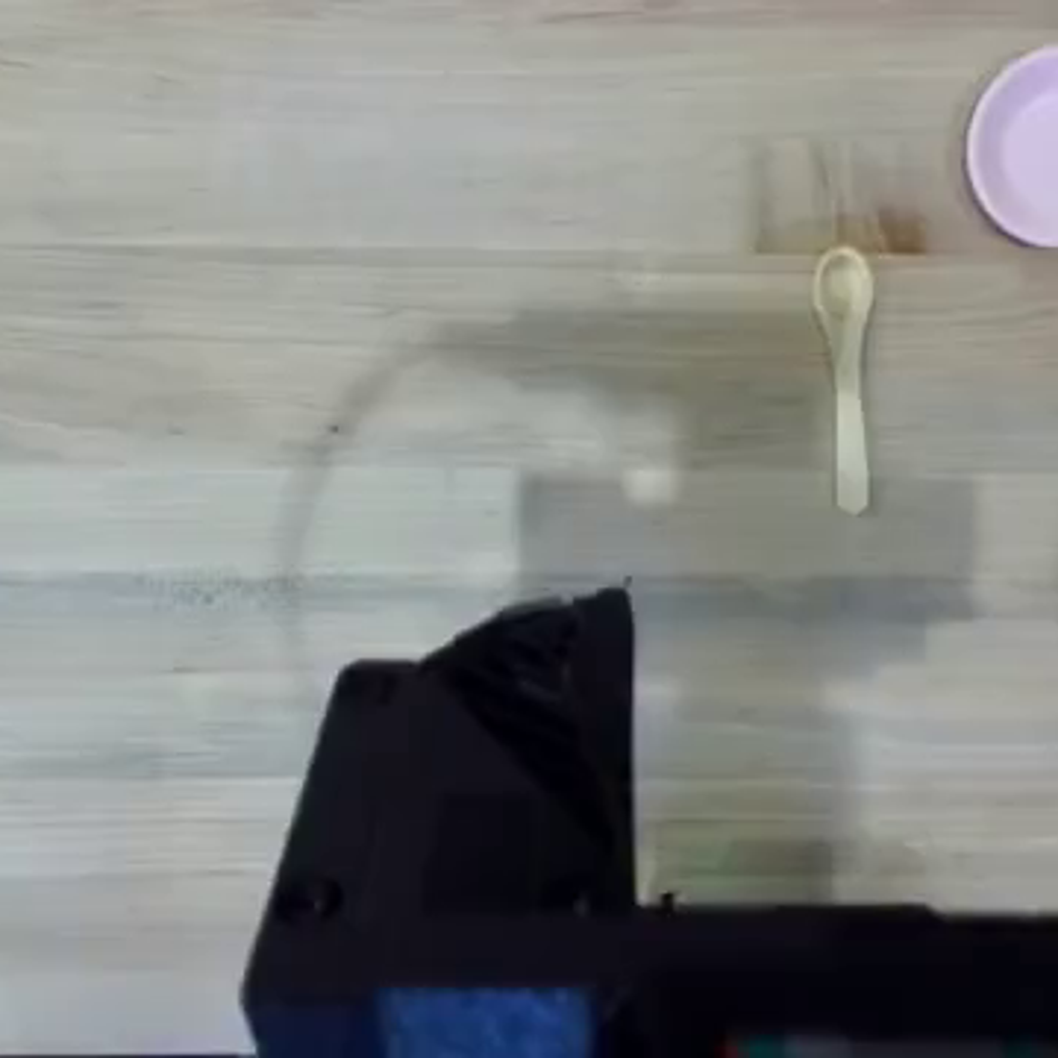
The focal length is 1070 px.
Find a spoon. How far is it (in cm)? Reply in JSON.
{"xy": [841, 274], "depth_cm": 44.9}
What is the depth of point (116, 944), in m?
0.480
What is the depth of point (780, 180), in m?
0.446
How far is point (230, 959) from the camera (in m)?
0.482
